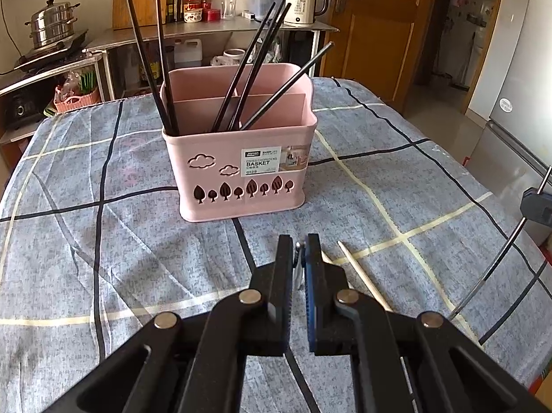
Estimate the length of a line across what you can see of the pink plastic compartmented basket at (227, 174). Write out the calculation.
Real span ≈ 13.8 cm
Edge pixels: (167, 146), (313, 136)
Span in the image = sqrt((313 - 167)^2 + (146 - 136)^2) = 146 px
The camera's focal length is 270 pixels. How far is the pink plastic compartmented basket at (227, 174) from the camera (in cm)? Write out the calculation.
Depth = focal length * real span / span in the image = 270 * 13.8 / 146 = 25.5 cm
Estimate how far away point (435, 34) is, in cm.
271.2
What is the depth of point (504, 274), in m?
0.255
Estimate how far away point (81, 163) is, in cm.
32.7
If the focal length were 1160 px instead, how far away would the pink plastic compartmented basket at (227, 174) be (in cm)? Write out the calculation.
Depth = focal length * real span / span in the image = 1160 * 13.8 / 146 = 109.6 cm
